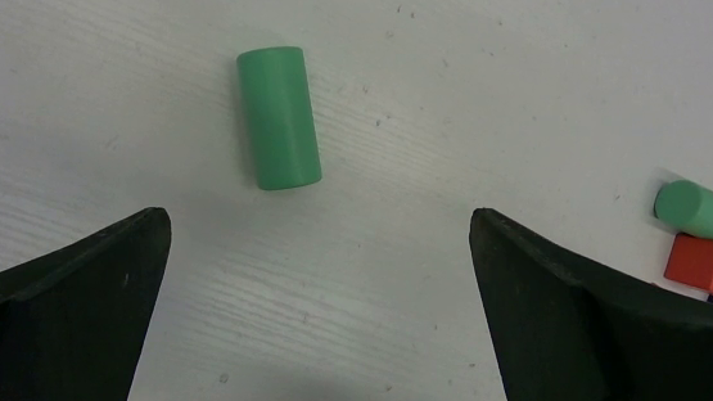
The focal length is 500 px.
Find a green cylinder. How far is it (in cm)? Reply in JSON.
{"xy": [272, 72], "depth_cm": 21.0}
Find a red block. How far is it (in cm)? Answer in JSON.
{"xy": [707, 265], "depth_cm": 30.0}
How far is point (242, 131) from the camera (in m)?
0.23
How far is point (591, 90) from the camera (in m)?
0.29
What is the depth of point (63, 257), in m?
0.10
